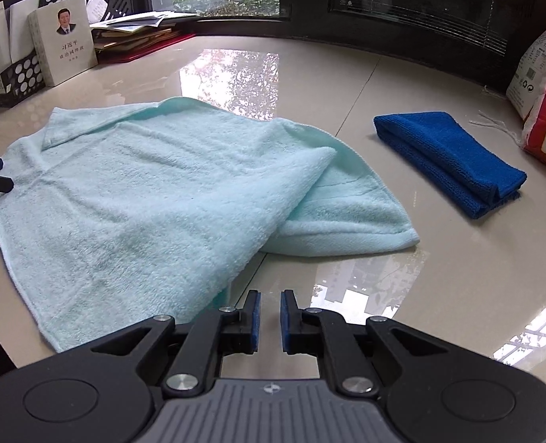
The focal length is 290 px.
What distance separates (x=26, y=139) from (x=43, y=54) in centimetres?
40.4

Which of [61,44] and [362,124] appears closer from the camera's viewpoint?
[362,124]

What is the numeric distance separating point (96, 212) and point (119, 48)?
0.708m

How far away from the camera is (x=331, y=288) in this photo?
183 millimetres

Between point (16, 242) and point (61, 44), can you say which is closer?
point (16, 242)

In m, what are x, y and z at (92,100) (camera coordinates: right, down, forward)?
(-0.335, -0.227, 0.445)

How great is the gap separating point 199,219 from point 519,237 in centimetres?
28.4

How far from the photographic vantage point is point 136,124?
0.334 metres

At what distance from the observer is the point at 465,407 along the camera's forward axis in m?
0.042

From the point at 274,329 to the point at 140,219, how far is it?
0.370 ft

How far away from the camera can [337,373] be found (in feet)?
0.192

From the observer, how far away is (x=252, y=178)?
24.5cm

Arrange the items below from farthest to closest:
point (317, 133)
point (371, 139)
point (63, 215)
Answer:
point (371, 139) → point (317, 133) → point (63, 215)

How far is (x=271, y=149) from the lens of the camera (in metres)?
0.287

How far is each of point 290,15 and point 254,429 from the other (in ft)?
2.926

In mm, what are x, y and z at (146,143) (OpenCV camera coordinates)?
(-139, -87, 300)

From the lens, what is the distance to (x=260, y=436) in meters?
0.041

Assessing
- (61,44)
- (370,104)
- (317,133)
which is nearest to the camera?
(317,133)

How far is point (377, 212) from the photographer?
22.1cm

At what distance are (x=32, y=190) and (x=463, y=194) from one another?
44.1cm

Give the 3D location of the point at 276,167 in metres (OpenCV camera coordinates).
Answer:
(0.003, -0.046, 0.254)

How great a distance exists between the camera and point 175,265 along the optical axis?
0.550 ft

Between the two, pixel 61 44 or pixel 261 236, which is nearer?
pixel 261 236
